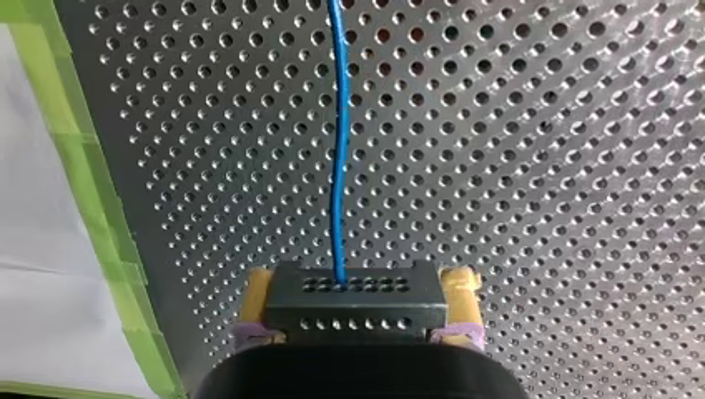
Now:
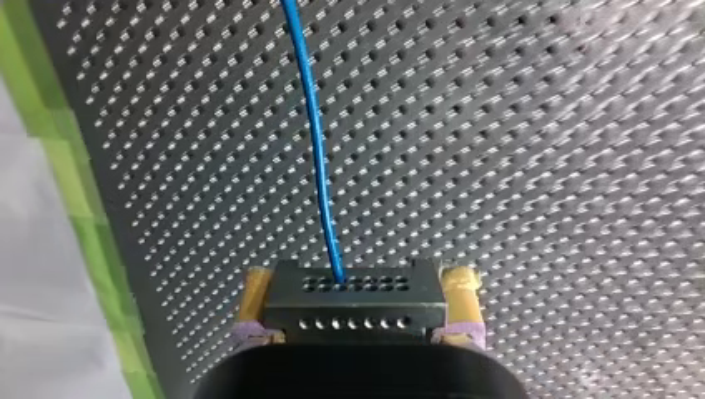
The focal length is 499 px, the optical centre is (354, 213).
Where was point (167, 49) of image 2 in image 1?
out of view
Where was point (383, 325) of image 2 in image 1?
moved
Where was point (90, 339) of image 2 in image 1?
[86, 292]
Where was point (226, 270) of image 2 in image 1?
[246, 203]
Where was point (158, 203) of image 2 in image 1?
[161, 115]
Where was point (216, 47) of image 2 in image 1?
out of view
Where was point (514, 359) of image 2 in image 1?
[599, 314]
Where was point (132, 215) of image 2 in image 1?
[128, 132]
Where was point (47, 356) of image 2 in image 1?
[38, 313]
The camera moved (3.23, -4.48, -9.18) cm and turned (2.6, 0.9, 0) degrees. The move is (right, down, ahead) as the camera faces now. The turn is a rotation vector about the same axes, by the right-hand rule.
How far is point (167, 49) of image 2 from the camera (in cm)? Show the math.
Match in image 1: out of view, so can't triangulate
Estimated depth: about 37.5 cm
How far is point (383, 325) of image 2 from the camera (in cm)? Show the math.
Match in image 1: it moved, so can't triangulate
Estimated depth: about 11.4 cm
